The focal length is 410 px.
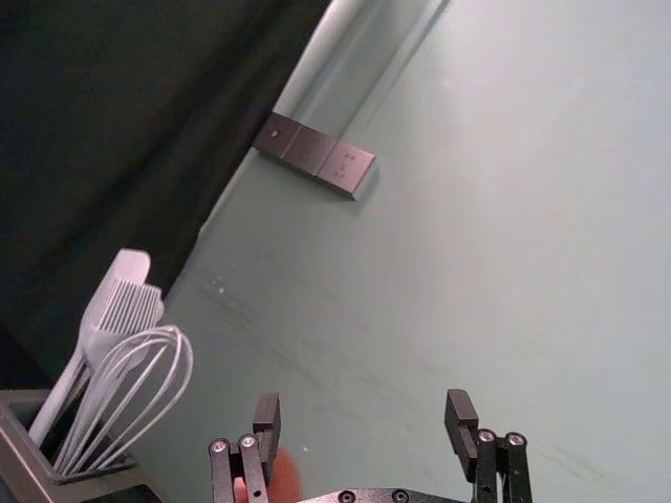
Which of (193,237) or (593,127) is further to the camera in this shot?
(193,237)

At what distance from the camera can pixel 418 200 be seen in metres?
0.78

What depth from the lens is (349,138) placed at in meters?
0.86

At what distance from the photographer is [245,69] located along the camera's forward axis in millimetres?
860

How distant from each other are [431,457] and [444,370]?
0.14 metres

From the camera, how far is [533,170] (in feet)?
2.38

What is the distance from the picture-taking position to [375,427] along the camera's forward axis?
2.289 feet

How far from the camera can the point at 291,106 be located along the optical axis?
0.91 meters

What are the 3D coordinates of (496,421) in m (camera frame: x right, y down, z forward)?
(0.255, 0.267, 0.646)

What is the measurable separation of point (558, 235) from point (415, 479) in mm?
465

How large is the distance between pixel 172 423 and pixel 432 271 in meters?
0.59

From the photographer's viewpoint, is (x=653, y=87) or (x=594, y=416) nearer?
(x=594, y=416)

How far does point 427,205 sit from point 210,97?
0.49 m

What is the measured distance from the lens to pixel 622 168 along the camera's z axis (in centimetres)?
68.3

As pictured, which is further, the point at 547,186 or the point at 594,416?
the point at 547,186

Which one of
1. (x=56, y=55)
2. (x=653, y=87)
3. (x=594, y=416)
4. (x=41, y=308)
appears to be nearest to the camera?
(x=594, y=416)

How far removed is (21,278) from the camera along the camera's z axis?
0.75 m

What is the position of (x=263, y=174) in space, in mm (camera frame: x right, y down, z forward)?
(-155, -170, 904)

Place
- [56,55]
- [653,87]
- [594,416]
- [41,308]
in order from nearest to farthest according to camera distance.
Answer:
[594,416]
[56,55]
[653,87]
[41,308]

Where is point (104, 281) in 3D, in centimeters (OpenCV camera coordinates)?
(-15.1, 1.9, 26.9)

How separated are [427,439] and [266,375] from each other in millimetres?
308

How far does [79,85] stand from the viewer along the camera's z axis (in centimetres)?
68.7

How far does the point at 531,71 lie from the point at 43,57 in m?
0.84
